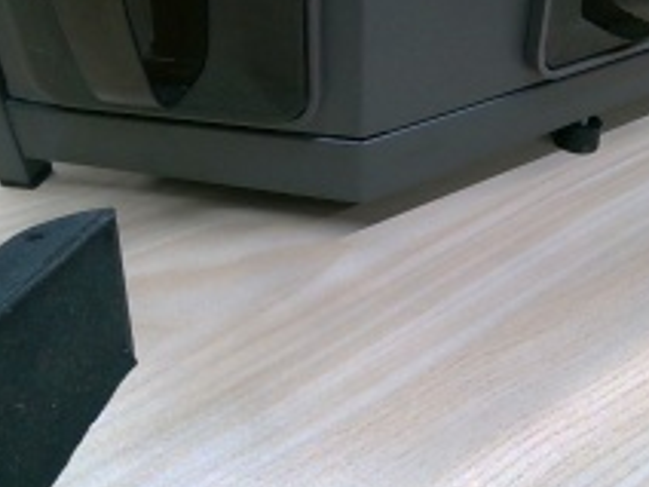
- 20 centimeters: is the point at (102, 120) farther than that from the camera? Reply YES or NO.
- YES.
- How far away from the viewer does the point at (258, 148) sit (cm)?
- About 23.7 centimeters.
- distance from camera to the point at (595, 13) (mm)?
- About 246 millimeters.
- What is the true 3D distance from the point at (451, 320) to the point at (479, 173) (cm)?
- About 8.7 centimeters.
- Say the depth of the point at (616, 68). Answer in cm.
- About 27.9 centimeters.
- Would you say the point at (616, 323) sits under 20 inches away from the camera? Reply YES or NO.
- YES.
